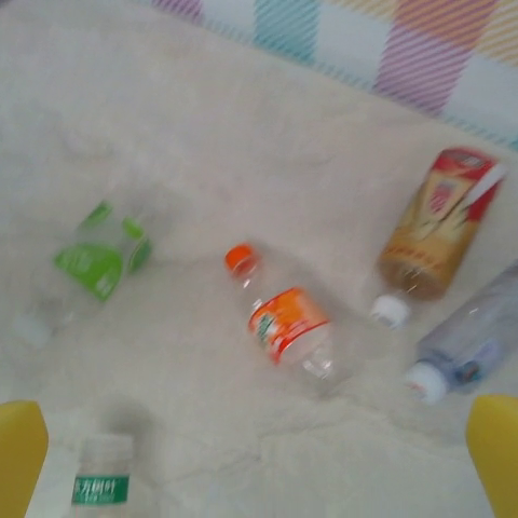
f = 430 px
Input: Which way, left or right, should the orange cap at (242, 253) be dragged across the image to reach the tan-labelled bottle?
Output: Right
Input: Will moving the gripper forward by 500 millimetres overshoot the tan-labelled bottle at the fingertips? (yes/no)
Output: Yes
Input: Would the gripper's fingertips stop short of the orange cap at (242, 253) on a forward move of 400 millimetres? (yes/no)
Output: No
